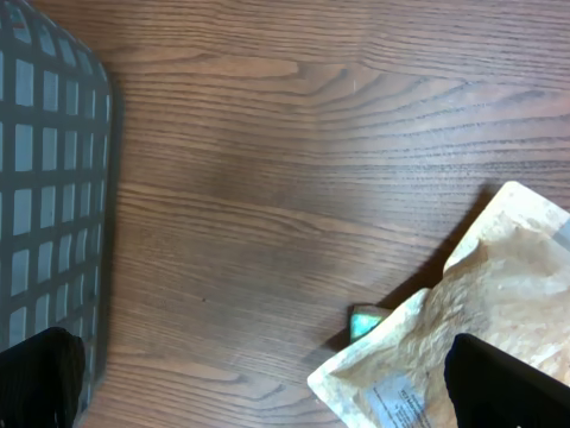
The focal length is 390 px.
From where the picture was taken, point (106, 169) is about 30.7 centimeters away.
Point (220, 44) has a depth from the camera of 32.5 centimeters.
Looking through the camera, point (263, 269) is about 34.4 centimeters away.
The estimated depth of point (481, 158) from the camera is 31.3 centimeters.
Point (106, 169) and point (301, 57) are 18.5 centimeters apart.
